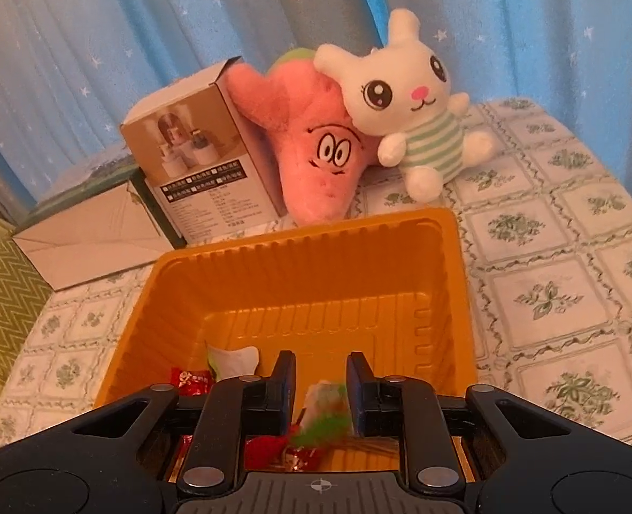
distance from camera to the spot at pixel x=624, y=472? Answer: About 46 millimetres from the camera.
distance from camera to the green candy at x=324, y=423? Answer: About 249 millimetres from the camera.
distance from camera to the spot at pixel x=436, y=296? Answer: About 283 millimetres from the camera.
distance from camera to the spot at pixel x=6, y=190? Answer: About 1088 millimetres from the camera.
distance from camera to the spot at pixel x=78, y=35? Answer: About 632 millimetres from the camera.
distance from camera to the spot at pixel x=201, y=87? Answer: About 381 millimetres from the camera.
